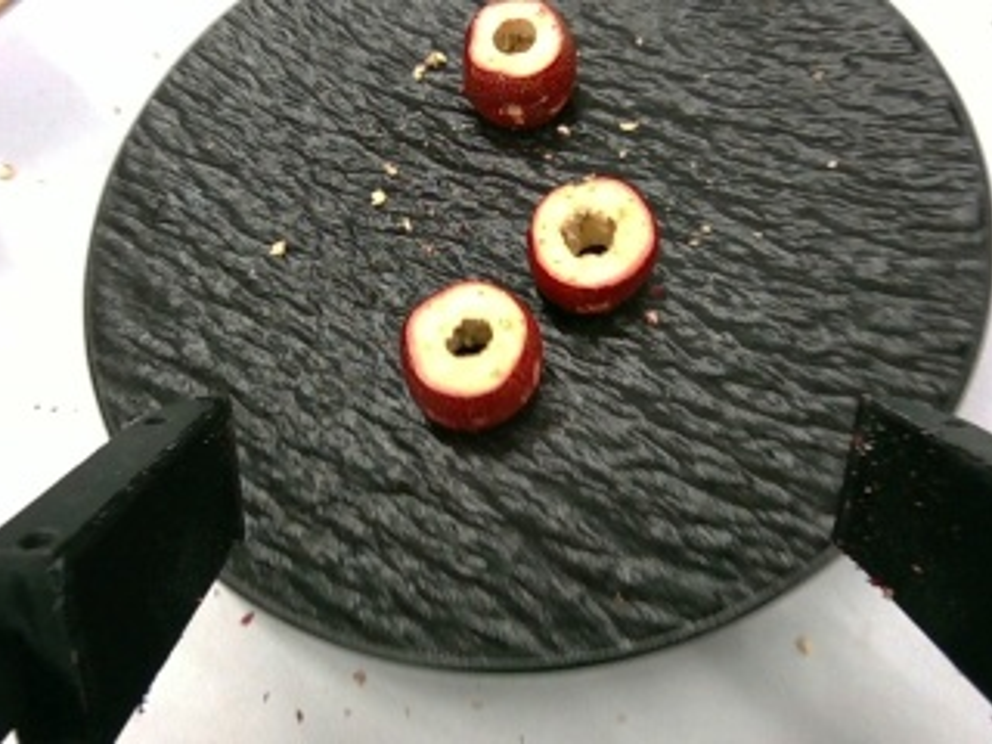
the red fruit slice at (519, 51) distance from viewpoint:
171 mm.
the cored apple slice at (469, 345) width (real):
28 mm.
camera depth of the cored apple slice at (469, 345):
143 mm.
camera depth of the black plate at (562, 540):
133 mm.
